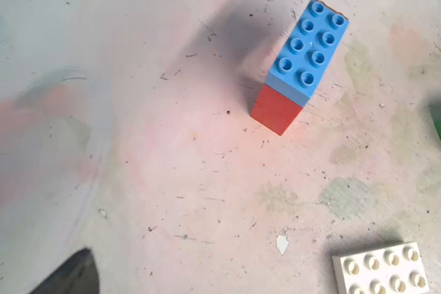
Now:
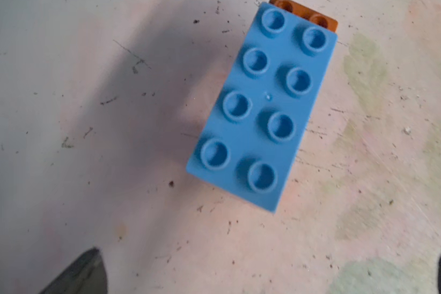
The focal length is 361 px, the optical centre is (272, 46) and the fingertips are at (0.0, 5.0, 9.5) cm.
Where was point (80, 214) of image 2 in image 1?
[169, 120]
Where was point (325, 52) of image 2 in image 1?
[341, 28]
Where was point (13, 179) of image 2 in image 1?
[129, 92]
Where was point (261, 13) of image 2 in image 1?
[309, 3]
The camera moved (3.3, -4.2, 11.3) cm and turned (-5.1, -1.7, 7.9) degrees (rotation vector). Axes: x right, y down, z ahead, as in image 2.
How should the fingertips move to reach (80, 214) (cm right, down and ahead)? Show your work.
Match in image 1: (169, 120)
Lens distortion: small
With the camera's turn undone = (169, 120) rotated by (5.1, 1.7, -7.9) degrees = (191, 99)
Shift in y = 99 - 214 = -115 px
Pixels from centre = 99 - 46 = 53 px
Depth = (focal length · move down - pixels from centre · move ahead) / shift = (361 · (-4.2) - 53 · 11.3) / (-115) = (-1516.2 - 598.9) / (-115) = -2115.1 / (-115) = 18.4 cm
Right of the camera ≈ -9.7 cm
Down from the camera ≈ 7.9 cm
Offset = (right, down, depth) - fingertips = (-9.7, 7.9, 18.4) - (0.0, 5.0, 9.5) = (-9.7, 2.9, 8.9) cm
Between the fingers? no
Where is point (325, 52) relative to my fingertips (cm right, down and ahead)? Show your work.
Match in image 1: (341, 28)
Lens distortion: small
With the camera's turn undone = (341, 28) rotated by (5.1, 1.7, -7.9) degrees = (347, -15)
Shift in y = -15 - 52 = -67 px
Pixels from centre = -15 - 46 = -61 px
Depth = (focal length · move down - pixels from centre · move ahead) / shift = (361 · (-4.2) - (-61) · 11.3) / (-67) = (-1516.2 - (-689.3)) / (-67) = -826.9 / (-67) = 12.3 cm
Right of the camera = (x - centre x) · depth / focal length = (325 - 272) · 12.3 / 361 = 1.8 cm
Down from the camera = (y - centre y) · depth / focal length = (52 - 46) · 12.3 / 361 = 0.2 cm
Offset = (right, down, depth) - fingertips = (1.8, 0.2, 12.3) - (0.0, 5.0, 9.5) = (1.8, -4.8, 2.8) cm
Between the fingers? no
